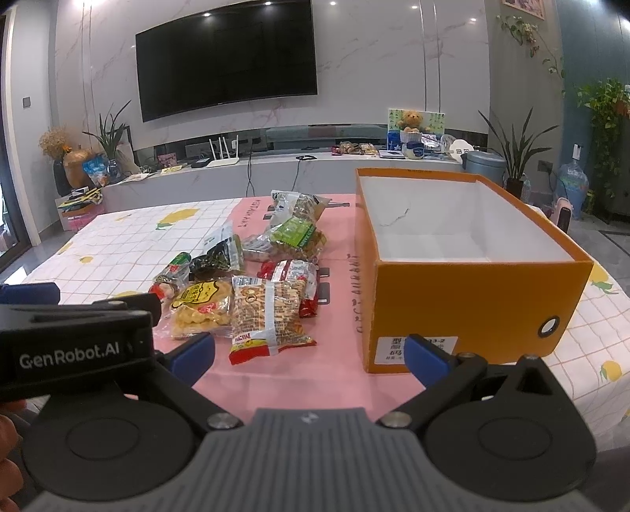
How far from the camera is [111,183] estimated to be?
5.533ft

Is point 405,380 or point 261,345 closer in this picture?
point 405,380

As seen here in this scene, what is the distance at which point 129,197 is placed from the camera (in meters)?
1.656

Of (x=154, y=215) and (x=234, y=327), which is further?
(x=154, y=215)

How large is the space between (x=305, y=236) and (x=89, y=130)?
240.3cm

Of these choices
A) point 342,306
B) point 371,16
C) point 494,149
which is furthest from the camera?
point 494,149

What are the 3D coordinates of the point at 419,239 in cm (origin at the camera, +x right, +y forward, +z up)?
(16.8, 43.6, 4.2)

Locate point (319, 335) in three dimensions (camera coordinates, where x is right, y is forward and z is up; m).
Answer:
(0.009, 0.292, -0.069)

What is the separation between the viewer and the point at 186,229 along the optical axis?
54.5 cm

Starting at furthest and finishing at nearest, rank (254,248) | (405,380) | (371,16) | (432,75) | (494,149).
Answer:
(494,149)
(432,75)
(371,16)
(254,248)
(405,380)

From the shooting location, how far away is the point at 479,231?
399 millimetres

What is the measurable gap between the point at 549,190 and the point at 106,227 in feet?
8.625

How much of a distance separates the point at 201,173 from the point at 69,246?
1105 millimetres

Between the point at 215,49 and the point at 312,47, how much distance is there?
573mm

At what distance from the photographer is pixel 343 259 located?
1.349 feet

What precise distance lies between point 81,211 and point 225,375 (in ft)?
6.769

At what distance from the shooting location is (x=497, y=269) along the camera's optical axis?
18.0 centimetres

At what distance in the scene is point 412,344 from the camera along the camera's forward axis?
0.119 meters

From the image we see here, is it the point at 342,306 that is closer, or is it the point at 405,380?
the point at 405,380

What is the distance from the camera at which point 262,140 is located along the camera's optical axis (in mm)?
1717

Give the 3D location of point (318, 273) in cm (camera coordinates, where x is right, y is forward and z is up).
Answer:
(0.9, 38.3, -0.9)

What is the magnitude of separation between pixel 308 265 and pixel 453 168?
4.807 ft

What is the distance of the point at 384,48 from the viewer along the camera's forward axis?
1.355m
